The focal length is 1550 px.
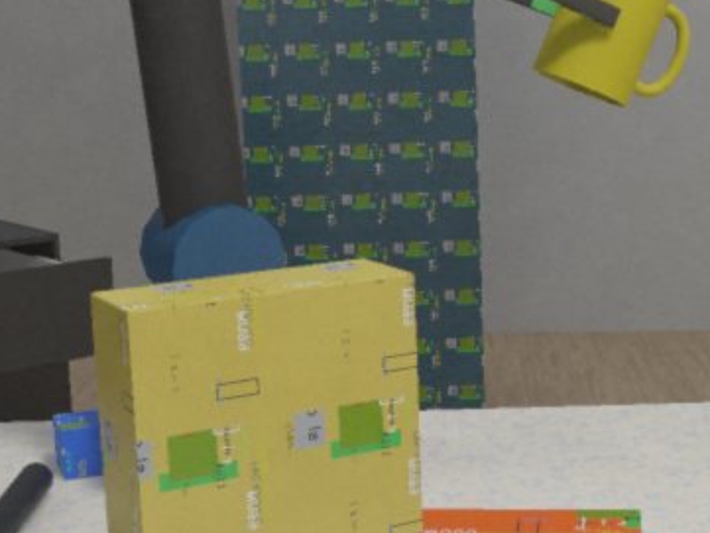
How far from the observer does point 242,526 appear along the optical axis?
2.526 ft

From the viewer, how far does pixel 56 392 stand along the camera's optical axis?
2.123m

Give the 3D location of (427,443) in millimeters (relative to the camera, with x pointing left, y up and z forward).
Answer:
(-58, -142, 1241)

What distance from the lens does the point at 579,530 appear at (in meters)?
0.910

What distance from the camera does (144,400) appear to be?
2.419 feet

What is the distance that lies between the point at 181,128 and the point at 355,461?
0.311 metres

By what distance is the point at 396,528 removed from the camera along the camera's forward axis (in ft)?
2.658

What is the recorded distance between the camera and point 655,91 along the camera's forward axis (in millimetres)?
1170

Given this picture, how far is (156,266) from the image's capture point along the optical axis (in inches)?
41.32

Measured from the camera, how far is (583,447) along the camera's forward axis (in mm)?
1210

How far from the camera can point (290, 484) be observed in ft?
2.554

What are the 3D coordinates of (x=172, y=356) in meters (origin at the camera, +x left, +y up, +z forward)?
(0.086, -0.043, 0.741)

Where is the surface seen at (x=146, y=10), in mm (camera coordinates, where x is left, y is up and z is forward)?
(133, 163, 1004)
